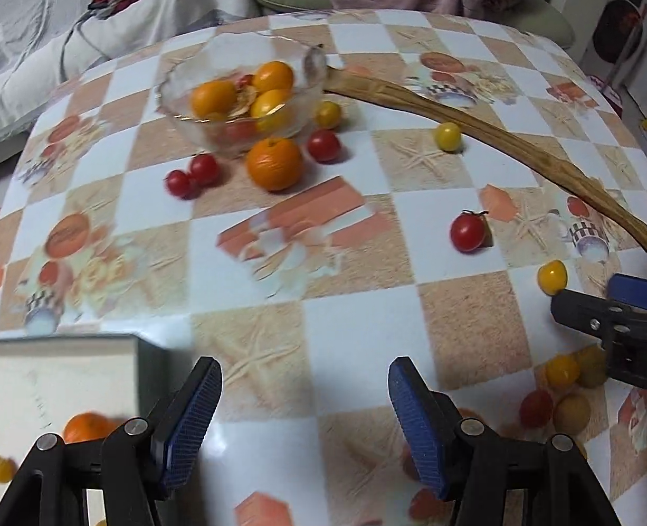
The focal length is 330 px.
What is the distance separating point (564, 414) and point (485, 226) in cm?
13.1

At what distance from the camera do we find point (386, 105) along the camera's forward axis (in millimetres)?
245

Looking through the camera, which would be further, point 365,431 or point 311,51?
point 311,51

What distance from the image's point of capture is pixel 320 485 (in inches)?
5.39

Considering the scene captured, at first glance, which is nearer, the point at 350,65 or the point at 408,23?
the point at 350,65

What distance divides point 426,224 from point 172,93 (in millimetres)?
208

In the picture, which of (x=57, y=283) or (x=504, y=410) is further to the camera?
(x=57, y=283)

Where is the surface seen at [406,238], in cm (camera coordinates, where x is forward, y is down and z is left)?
(19.5, -1.5, -5.1)

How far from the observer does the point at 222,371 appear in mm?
162

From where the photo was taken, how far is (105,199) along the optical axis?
8.37 inches

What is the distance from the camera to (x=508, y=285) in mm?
182

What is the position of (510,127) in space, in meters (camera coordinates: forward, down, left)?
(0.245, -0.125, -0.173)

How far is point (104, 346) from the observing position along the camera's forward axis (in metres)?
0.149

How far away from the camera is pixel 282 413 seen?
0.153m

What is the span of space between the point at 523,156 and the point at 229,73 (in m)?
0.262

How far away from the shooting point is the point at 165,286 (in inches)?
7.16

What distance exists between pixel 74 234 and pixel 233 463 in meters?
0.204
